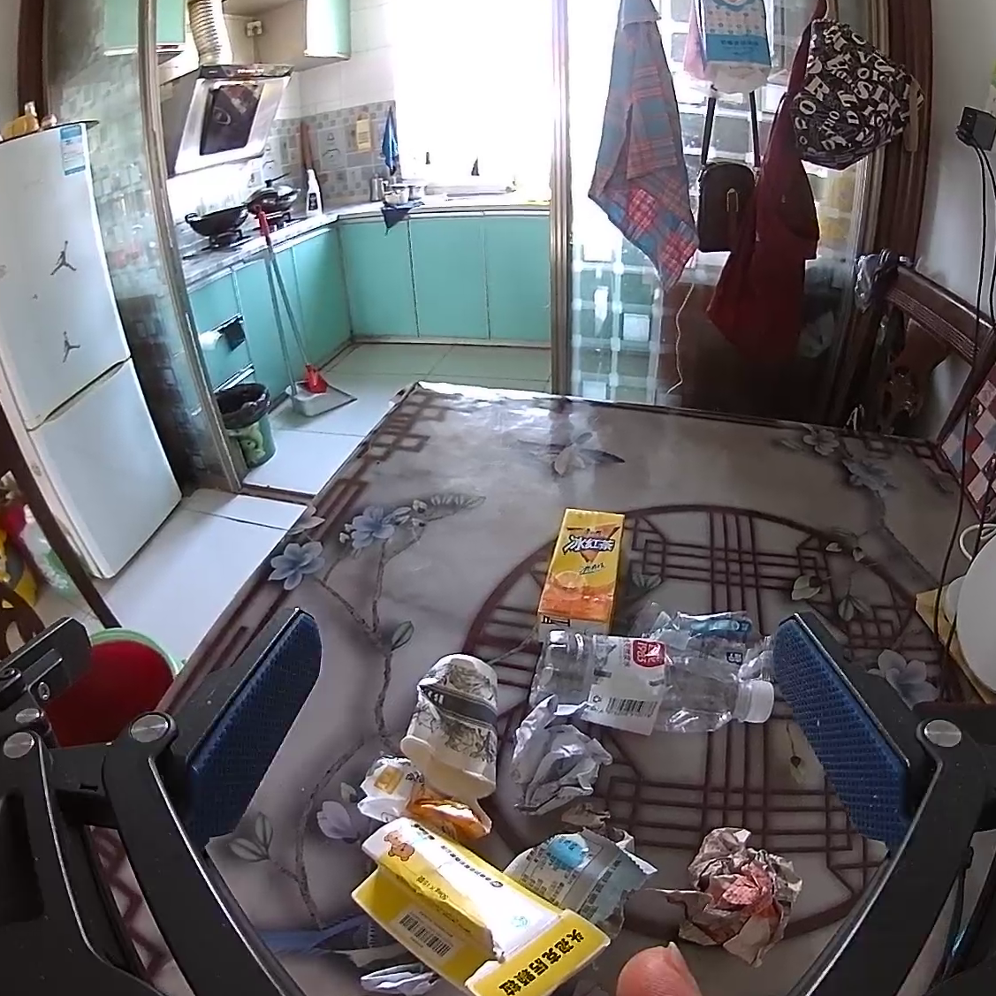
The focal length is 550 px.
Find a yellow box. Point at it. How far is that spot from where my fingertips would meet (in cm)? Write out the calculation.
Where the fingertips would meet: pixel (544, 606), depth: about 12.9 cm
Yellow box: pixel (580, 587), depth: about 42.8 cm
Ahead = object depth - fingertip depth = 42.8 - 12.9 = 29.9 cm
Right of the fingertips: about 3.1 cm
Down from the fingertips: about 6.8 cm
Distance = sqrt(ahead^2 + right^2 + down^2) = sqrt(29.9^2 + 3.1^2 + 6.8^2) = 30.8 cm
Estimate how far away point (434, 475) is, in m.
0.620
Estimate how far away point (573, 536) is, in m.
0.480
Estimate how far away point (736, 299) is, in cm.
101.6
